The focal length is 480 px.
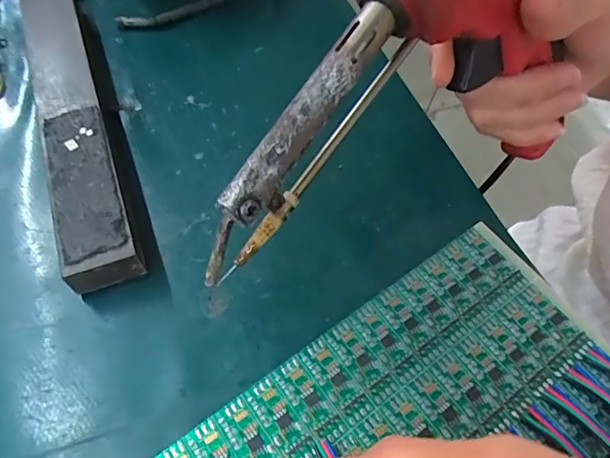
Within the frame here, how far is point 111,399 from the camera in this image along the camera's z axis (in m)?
0.170

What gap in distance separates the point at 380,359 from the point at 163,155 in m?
0.138

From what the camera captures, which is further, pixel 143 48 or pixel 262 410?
pixel 143 48

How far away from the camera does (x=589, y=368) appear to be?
0.588ft

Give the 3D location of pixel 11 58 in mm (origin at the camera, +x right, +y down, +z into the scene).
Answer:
(-162, -94, 264)

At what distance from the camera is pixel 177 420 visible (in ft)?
0.540

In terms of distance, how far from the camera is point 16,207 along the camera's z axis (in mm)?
211

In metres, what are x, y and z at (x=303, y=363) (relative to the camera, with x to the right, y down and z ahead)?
(-0.001, 0.050, 0.175)

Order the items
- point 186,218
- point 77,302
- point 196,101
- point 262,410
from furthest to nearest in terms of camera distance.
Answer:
point 196,101 → point 186,218 → point 77,302 → point 262,410

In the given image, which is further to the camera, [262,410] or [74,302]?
[74,302]

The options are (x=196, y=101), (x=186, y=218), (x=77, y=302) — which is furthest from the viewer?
(x=196, y=101)

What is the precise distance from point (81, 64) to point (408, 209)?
17.5 cm

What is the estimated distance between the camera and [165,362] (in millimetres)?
180

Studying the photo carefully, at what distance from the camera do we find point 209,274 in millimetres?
158

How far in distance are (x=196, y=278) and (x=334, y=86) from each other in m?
0.096

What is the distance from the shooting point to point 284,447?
0.524 feet

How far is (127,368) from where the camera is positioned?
6.99 inches

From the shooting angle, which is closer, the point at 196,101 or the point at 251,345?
the point at 251,345

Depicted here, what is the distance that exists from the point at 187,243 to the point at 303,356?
71 millimetres

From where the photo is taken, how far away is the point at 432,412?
168mm

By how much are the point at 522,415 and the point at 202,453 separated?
0.371ft

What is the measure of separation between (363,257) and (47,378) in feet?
0.432

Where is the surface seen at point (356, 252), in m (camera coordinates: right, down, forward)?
(0.023, 0.011, 0.207)
